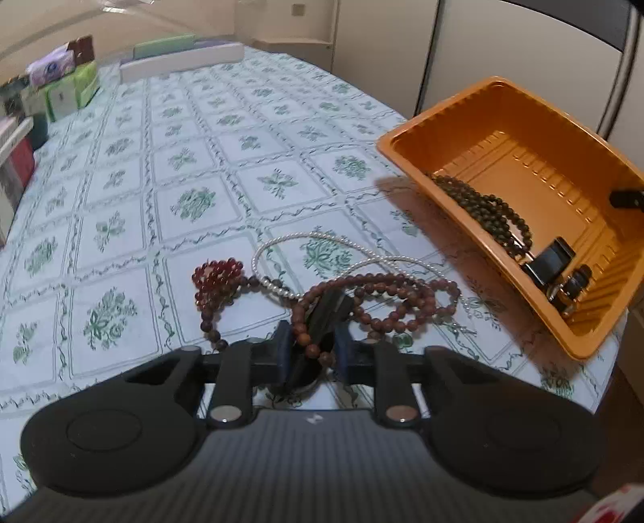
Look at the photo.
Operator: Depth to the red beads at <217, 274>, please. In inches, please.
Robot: ~7.8 inches
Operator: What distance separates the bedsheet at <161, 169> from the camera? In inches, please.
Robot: ~11.7 inches
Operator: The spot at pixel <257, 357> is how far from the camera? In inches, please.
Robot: ~3.7 inches
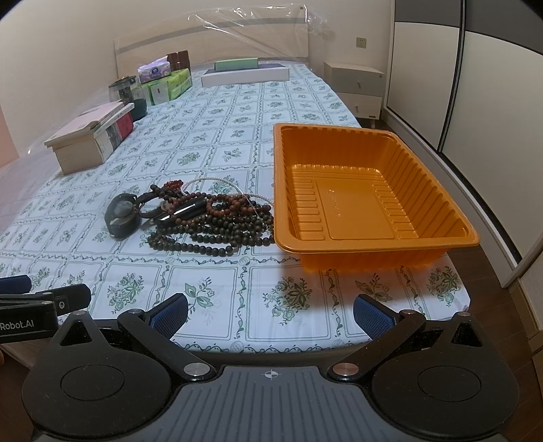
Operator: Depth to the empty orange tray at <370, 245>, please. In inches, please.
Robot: ~7.6 inches
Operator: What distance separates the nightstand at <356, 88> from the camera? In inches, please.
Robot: ~60.0 inches
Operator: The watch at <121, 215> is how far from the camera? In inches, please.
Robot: ~11.8 inches
